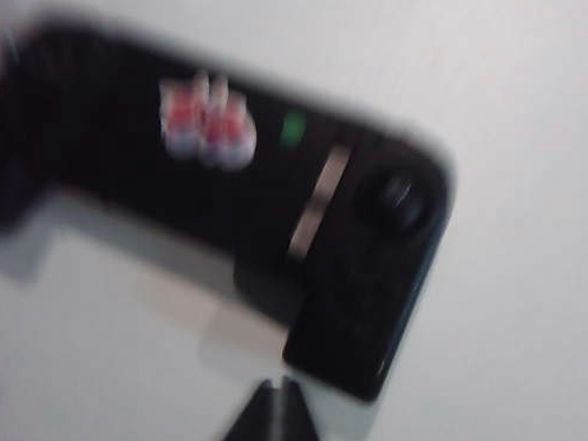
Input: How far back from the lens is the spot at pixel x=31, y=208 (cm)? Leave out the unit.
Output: 24.1
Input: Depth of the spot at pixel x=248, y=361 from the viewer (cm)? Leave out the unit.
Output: 24.9
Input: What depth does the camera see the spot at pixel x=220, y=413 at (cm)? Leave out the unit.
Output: 25.1
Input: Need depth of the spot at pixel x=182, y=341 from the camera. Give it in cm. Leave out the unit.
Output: 25.7
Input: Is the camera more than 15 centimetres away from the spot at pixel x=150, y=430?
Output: yes
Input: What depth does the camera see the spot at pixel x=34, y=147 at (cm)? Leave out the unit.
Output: 23.7
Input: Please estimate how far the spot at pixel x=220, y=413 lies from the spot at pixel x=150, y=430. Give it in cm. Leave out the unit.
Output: 3.5
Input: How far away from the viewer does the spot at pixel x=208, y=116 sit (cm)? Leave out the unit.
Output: 23.3
